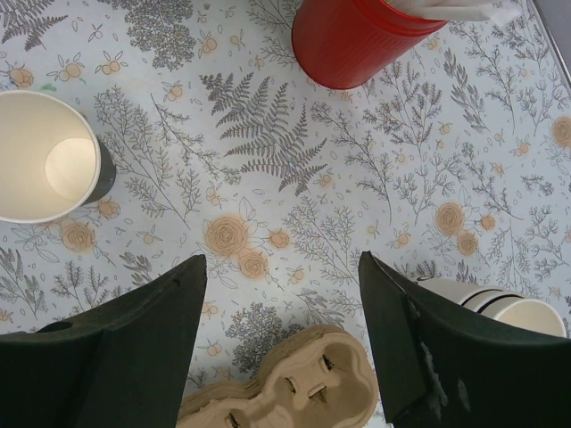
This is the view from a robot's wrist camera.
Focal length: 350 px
is the gripper right of the brown cup carrier no
Suppose you drive the end effector forward by 2 inches. Would you still come up short of the brown cup carrier? no
